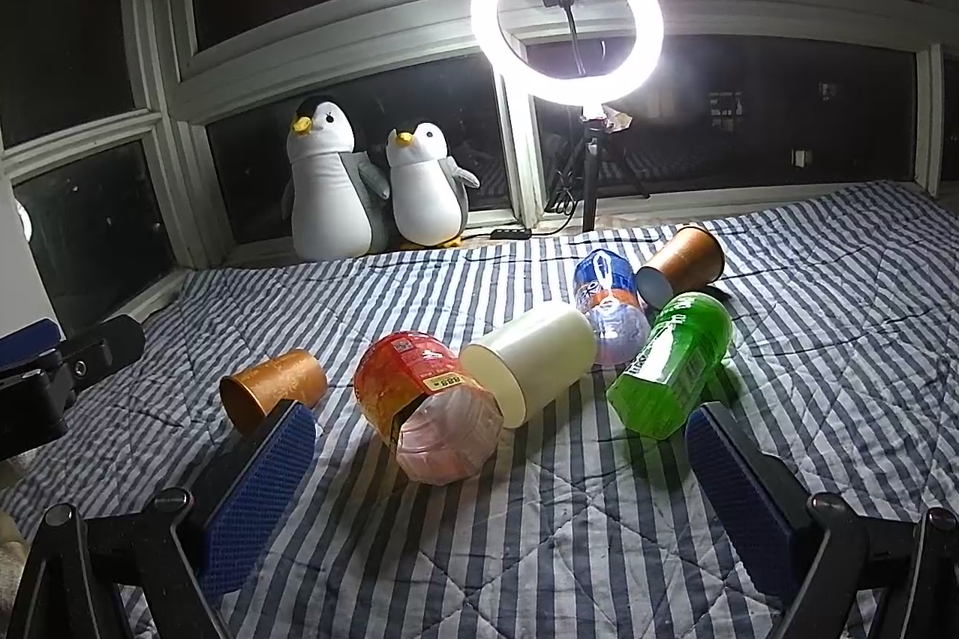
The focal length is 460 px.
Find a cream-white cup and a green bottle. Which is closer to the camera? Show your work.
Cream-white cup: at (535, 355), depth ≈ 33.8 cm
Green bottle: at (656, 393), depth ≈ 29.5 cm
Depths: 29.5 < 33.8
Answer: green bottle
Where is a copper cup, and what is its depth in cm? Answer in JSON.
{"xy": [293, 376], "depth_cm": 37.3}
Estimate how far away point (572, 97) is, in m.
0.645
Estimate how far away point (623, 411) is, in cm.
32.2
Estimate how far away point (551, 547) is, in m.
0.245
